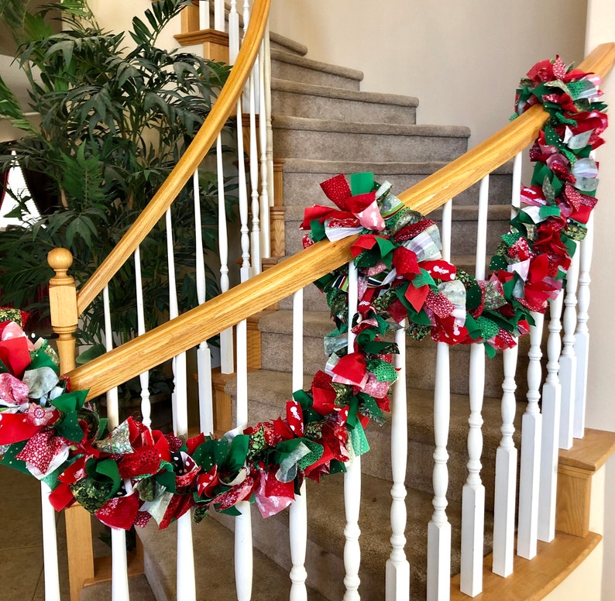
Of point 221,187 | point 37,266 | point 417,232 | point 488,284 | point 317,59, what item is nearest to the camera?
point 417,232

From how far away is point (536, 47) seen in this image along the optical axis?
2.98 metres

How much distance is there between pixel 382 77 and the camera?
12.2 ft

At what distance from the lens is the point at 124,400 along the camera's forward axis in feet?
8.62

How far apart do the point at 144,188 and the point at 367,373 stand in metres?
1.84

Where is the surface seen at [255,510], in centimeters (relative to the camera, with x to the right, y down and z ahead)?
(-15, 62, 178)

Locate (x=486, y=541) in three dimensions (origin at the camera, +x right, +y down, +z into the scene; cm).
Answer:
(46, 62, 155)

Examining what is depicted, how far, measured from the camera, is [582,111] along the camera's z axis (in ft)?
4.55

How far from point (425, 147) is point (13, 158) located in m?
1.95

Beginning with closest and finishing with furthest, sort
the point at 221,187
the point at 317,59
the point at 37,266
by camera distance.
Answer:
1. the point at 221,187
2. the point at 37,266
3. the point at 317,59

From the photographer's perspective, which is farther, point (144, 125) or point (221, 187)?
point (144, 125)

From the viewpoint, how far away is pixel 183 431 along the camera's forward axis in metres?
1.10

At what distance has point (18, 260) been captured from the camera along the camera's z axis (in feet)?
7.98

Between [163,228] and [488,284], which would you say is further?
[163,228]

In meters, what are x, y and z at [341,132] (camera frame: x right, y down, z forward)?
(0.16, -0.80, 2.86)

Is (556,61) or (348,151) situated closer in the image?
(556,61)

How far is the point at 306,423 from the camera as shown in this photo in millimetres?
1068

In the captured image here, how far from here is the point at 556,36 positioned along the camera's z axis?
114 inches

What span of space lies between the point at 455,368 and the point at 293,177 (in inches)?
44.6

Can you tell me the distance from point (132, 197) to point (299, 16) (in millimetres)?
2128

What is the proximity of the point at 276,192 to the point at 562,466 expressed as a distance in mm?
1520

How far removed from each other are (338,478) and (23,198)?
178 centimetres

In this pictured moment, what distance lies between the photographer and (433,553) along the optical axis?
130 centimetres
